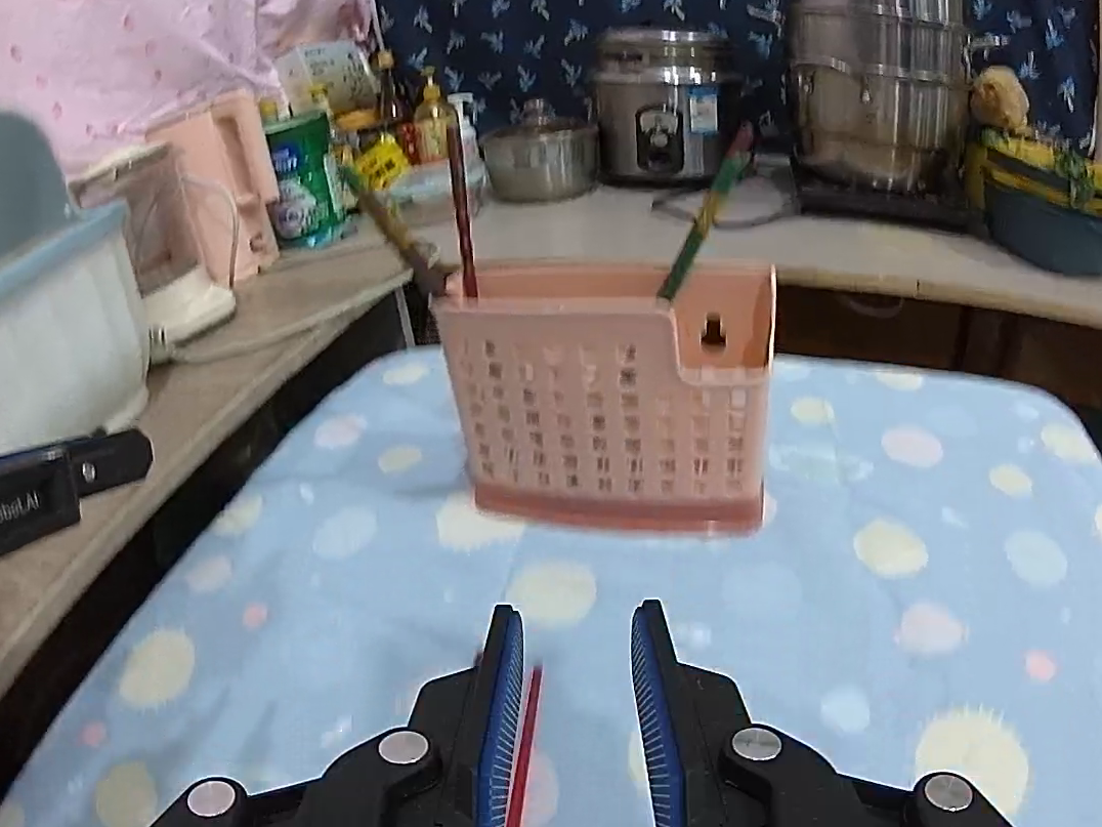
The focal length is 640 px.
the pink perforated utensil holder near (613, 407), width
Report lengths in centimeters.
18.1

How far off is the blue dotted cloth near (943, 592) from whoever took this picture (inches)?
12.3

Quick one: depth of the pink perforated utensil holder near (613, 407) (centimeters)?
34.1

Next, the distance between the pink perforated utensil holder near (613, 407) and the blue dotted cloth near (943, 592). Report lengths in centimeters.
21.7

